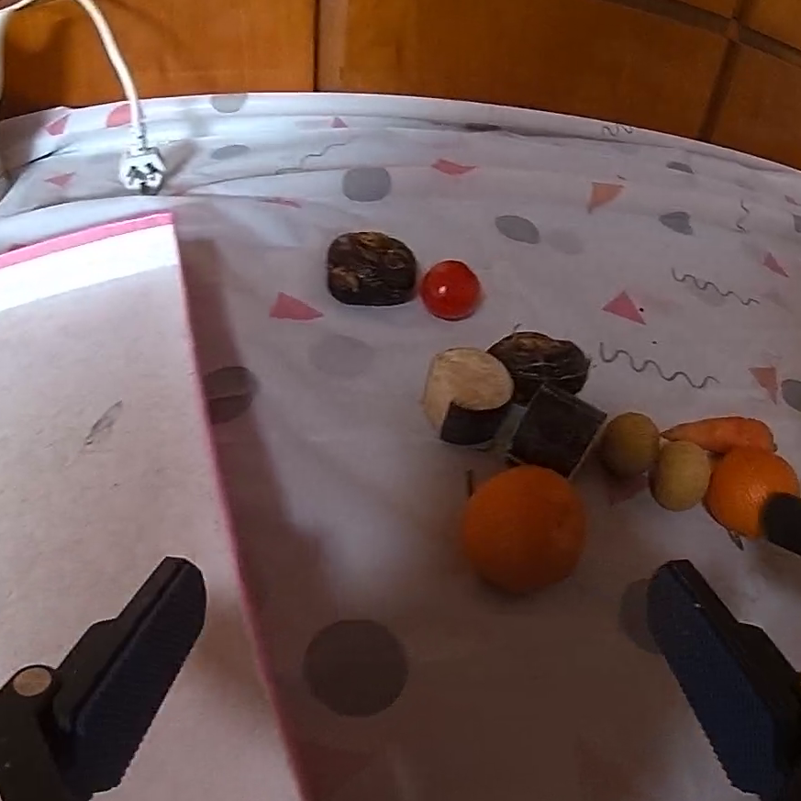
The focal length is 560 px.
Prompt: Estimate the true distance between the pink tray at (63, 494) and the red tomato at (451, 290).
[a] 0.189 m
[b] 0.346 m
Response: a

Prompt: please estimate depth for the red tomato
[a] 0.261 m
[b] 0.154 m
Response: a

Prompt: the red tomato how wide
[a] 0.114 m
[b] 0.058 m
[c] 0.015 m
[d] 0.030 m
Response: d

